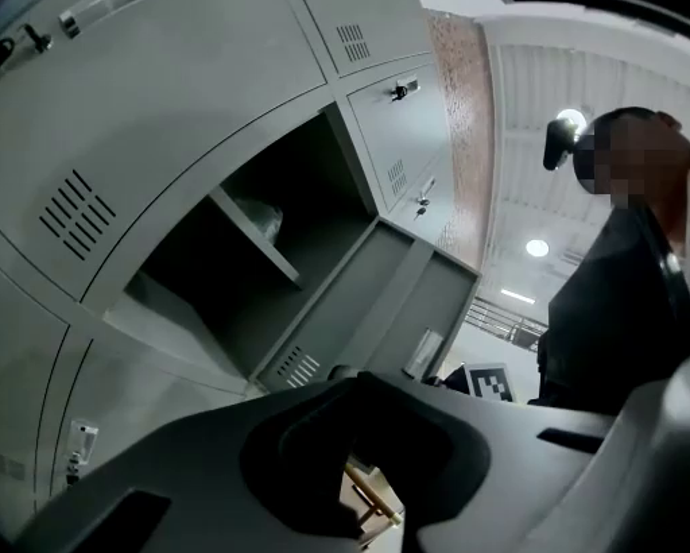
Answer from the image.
Operator: Where along the depth axis is the ceiling lamp seen at <537, 248>, counting from the camera?
Robot: About 3.27 m.
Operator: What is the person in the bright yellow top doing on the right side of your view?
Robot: The person on the right is wearing a dark top, not a bright yellow one, and seems to be just standing there.
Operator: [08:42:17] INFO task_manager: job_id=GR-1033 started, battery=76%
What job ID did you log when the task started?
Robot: GR-1033
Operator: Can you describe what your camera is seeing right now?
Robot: I see a bank of grey metal lockers with vents and keys in some of the locks, and one locker door is open, showing a divided compartment with a clear plastic-looking item inside. A person in dark clothing stands on the right beneath a white ceiling with lights. Part of my gripper fills the bottom of the view.
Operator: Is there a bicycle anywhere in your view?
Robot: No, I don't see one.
Operator: Judge whether point <418, 367> lies more than 0.2 m away from the camera. (Y/N)
Robot: Y.
Operator: Let me know the depth of point <192, 363>.
Robot: About 0.24 m.
